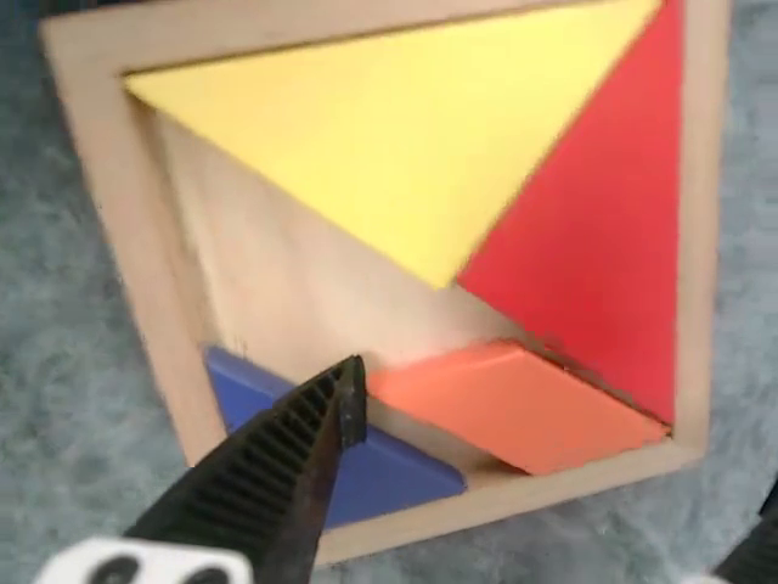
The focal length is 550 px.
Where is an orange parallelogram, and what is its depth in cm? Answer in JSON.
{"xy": [523, 414], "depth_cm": 12.4}
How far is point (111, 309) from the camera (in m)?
0.111
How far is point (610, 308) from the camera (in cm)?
12.2
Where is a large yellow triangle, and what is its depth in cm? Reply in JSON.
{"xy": [402, 135], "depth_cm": 10.2}
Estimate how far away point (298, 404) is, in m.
0.106
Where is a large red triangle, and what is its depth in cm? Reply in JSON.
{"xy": [596, 256], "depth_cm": 11.7}
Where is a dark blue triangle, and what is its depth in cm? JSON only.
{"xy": [389, 475], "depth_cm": 12.5}
